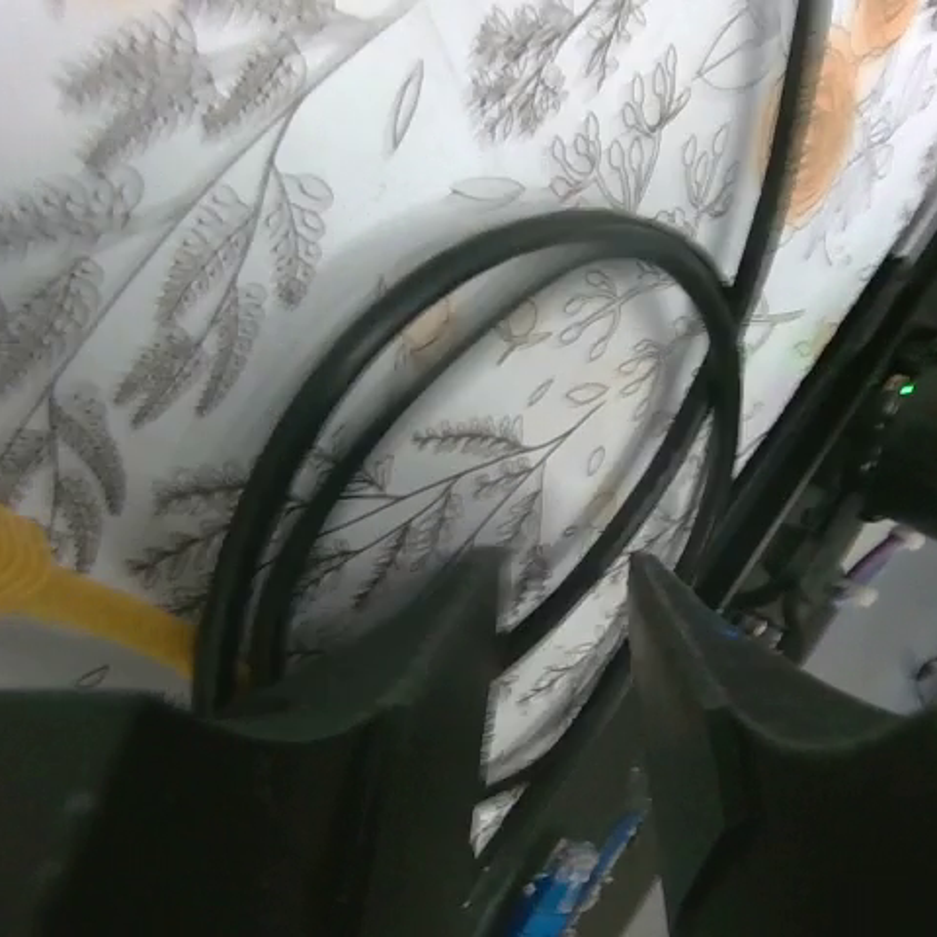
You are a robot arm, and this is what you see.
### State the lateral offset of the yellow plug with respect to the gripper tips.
Left 6.2cm

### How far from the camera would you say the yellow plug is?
8.6cm

